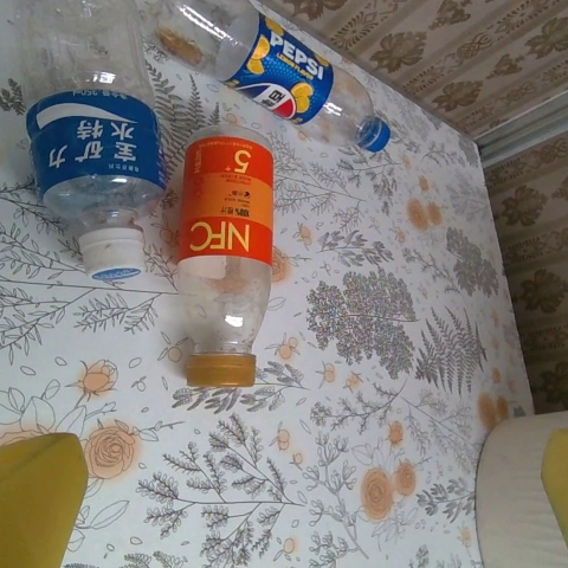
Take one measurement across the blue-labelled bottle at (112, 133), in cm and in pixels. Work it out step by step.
Actual span ≈ 6.1 cm
Edges: (30, 145), (157, 127)
Apparent span = √((157 − 30)² + (145 − 127)²) = 128 px
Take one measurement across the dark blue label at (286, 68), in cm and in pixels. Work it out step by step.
Actual span ≈ 5.4 cm
Edges: (265, 105), (302, 43)
Apparent span = √((302 − 265)² + (105 − 43)²) = 72 px
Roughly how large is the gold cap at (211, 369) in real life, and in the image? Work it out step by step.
Actual span ≈ 3.9 cm
Edges: (186, 369), (255, 369)
Apparent span = 255 − 186 = 69 px
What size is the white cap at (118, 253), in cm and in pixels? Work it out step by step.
Actual span ≈ 2.8 cm
Edges: (83, 256), (142, 251)
Apparent span = √((142 − 83)² + (256 − 251)²) = 59 px
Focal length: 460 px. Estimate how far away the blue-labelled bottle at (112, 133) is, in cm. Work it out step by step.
Distance from the camera = focal length × actual span ÷ apparent span = 460 × 6.1 ÷ 128 = 21.9 cm
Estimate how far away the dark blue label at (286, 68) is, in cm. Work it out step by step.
Distance from the camera = focal length × actual span ÷ apparent span = 460 × 5.4 ÷ 72 = 34.5 cm
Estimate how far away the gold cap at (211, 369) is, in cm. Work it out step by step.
Distance from the camera = focal length × actual span ÷ apparent span = 460 × 3.9 ÷ 69 = 26.0 cm
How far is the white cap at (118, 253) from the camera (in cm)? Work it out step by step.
Distance from the camera = focal length × actual span ÷ apparent span = 460 × 2.8 ÷ 59 = 21.8 cm
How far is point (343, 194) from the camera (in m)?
0.446
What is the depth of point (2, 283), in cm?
22.9
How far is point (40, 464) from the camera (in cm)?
8.0
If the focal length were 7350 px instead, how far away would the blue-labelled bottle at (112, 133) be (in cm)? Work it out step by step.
Distance from the camera = focal length × actual span ÷ apparent span = 7350 × 6.1 ÷ 128 = 350.3 cm
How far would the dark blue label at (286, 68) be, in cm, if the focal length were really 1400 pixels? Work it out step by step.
Distance from the camera = focal length × actual span ÷ apparent span = 1400 × 5.4 ÷ 72 = 105.0 cm
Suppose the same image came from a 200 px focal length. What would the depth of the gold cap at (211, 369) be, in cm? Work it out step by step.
Distance from the camera = focal length × actual span ÷ apparent span = 200 × 3.9 ÷ 69 = 11.3 cm
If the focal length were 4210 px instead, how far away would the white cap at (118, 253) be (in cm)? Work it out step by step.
Distance from the camera = focal length × actual span ÷ apparent span = 4210 × 2.8 ÷ 59 = 199.8 cm
